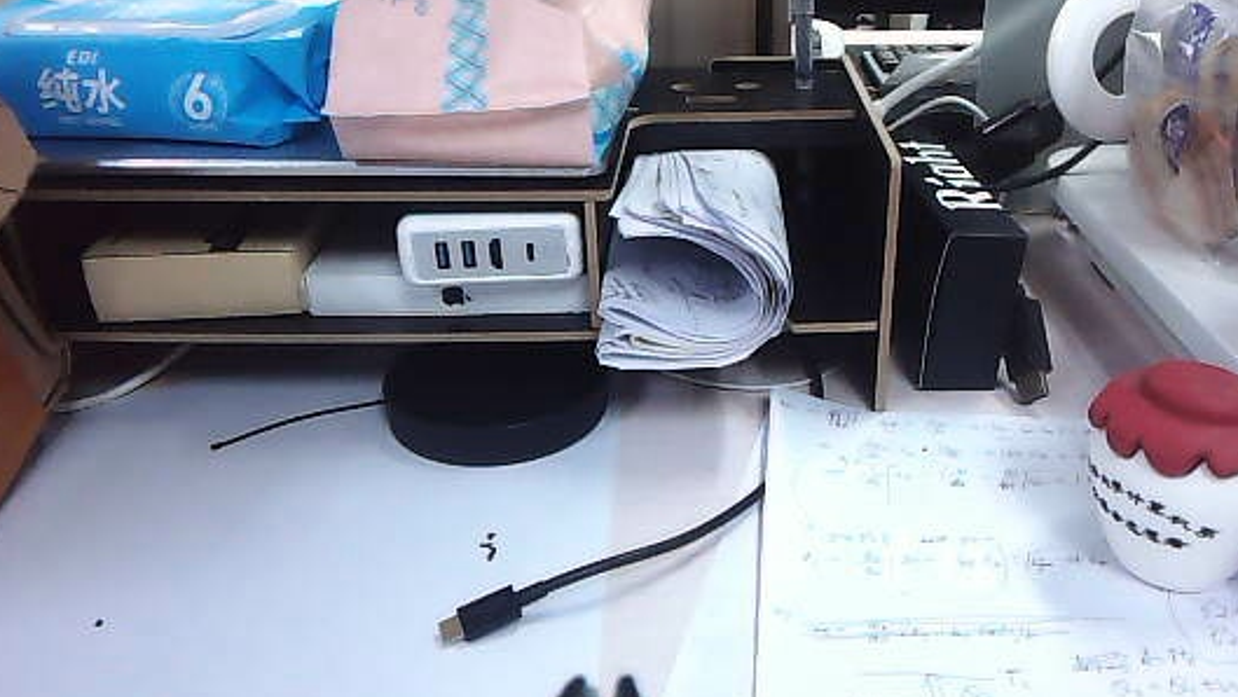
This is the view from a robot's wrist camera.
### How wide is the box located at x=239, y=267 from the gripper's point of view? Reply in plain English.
Probably around 3.9 cm.

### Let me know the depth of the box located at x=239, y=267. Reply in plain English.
About 46.8 cm.

